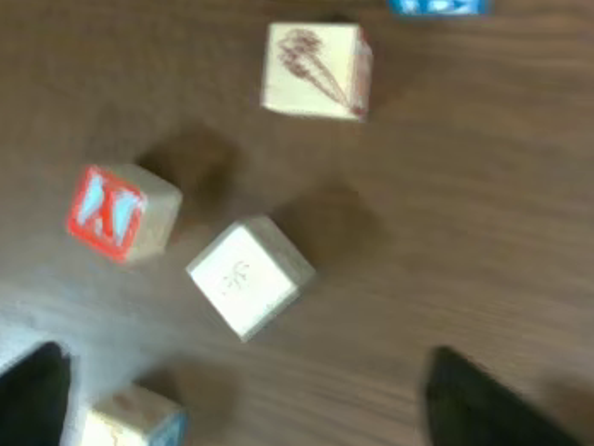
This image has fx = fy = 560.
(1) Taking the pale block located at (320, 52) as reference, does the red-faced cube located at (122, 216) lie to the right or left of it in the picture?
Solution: Left
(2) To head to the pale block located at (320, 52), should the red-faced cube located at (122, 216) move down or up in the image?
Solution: Up
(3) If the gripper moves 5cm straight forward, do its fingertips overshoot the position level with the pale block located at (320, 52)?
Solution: Nope
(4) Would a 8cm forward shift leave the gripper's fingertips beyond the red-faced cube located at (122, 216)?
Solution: Nope
